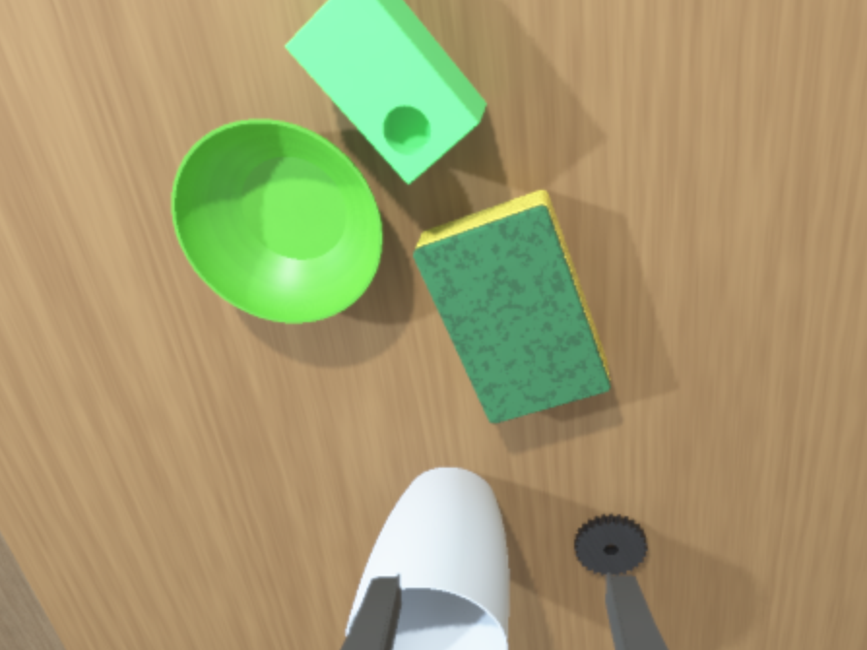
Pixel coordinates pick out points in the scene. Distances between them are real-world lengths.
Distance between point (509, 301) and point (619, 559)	199 mm
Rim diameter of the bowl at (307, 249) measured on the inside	95 mm
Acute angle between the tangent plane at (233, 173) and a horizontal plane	39 degrees
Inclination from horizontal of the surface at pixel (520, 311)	0 degrees
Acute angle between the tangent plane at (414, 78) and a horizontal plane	0 degrees
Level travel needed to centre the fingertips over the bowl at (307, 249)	118 mm
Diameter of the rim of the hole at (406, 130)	20 mm
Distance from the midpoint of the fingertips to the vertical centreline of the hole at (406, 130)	79 mm
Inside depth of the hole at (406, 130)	13 mm
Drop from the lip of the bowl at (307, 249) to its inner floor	27 mm
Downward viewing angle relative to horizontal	62 degrees
